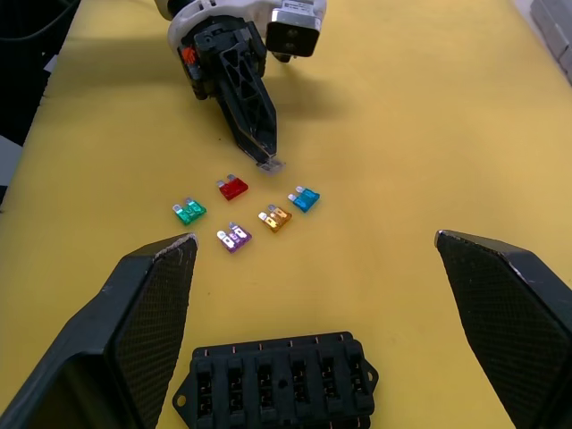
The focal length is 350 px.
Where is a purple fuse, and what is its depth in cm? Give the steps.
Pixel: (233, 240)
Endpoints: (223, 244), (243, 229)
Apparent size = √((243 − 223)² + (244 − 229)²) = 25 px
Real size ≈ 1.7 cm
Depth = focal length × real size / apparent size = 350 × 1.7 / 25 = 23.8 cm
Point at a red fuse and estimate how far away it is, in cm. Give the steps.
Pixel: (235, 187)
Endpoints: (221, 192), (241, 180)
Apparent size = √((241 − 221)² + (192 − 180)²) = 23 px
Real size ≈ 1.7 cm
Depth = focal length × real size / apparent size = 350 × 1.7 / 23 = 25.9 cm
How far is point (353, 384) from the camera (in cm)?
17.9
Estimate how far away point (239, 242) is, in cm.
23.7
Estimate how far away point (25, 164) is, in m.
0.263
